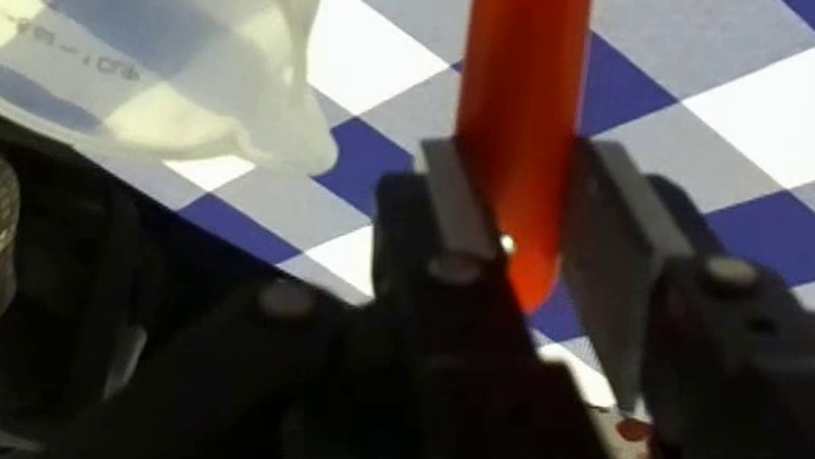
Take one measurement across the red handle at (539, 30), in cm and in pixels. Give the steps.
True span ≈ 1.6 cm
Edges: (471, 22), (587, 36)
Apparent span = √((587 − 471)² + (36 − 22)²) = 117 px
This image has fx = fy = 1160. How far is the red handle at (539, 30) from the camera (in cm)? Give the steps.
Depth = focal length × true span ÷ apparent span = 1160 × 1.6 ÷ 117 = 15.9 cm
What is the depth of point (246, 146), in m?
0.21
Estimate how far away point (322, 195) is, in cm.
39.4
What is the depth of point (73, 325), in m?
1.32
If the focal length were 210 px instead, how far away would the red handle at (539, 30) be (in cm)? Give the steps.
Depth = focal length × true span ÷ apparent span = 210 × 1.6 ÷ 117 = 2.9 cm
